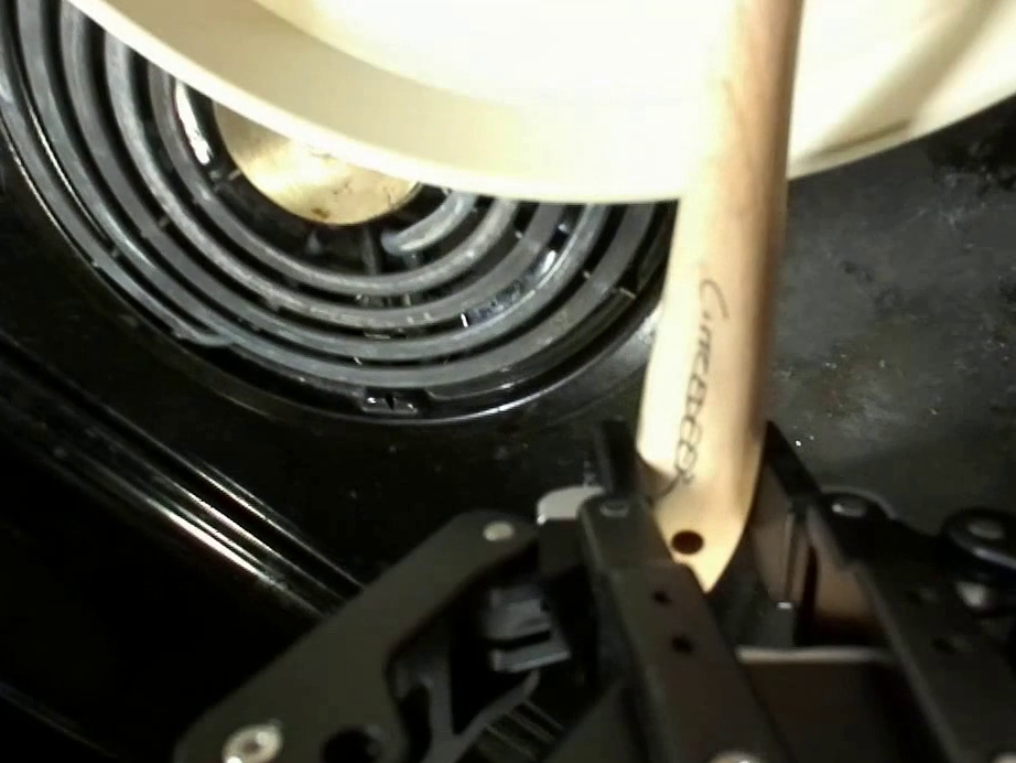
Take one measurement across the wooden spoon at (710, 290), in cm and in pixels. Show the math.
Physical size ≈ 1.9 cm
Edge pixels: (666, 286), (772, 297)
Apparent size = √((772 - 666)² + (297 - 286)²) = 107 px
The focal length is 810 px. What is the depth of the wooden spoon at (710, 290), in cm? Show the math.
Distance = focal length × physical size / apparent size = 810 × 1.9 / 107 = 14.4 cm
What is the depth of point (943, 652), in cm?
8.8
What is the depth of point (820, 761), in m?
0.081
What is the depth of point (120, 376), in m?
0.300
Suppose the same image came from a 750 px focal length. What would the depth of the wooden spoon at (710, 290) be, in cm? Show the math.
Distance = focal length × physical size / apparent size = 750 × 1.9 / 107 = 13.3 cm
